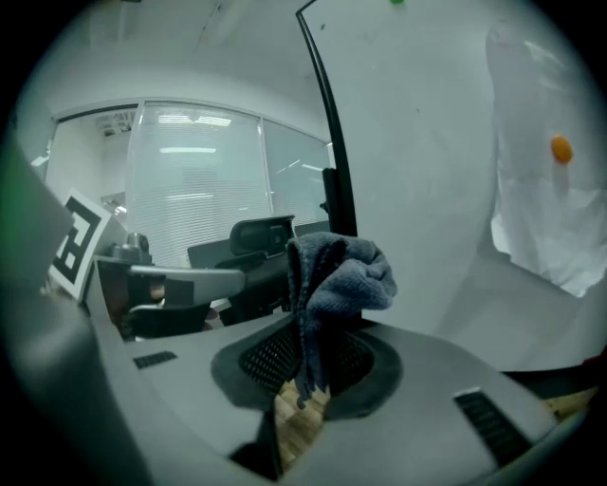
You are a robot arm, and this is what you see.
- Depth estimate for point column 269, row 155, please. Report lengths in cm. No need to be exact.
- Approximately 148 cm.
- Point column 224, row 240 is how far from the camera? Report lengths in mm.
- I'd say 1161 mm.
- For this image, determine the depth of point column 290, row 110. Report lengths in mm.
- That's 1621 mm.
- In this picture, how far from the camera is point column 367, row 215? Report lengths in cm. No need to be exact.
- That's 19 cm.
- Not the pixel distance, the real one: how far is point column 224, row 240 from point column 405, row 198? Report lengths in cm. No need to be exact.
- Looks like 133 cm.
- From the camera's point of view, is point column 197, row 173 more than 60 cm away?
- Yes.
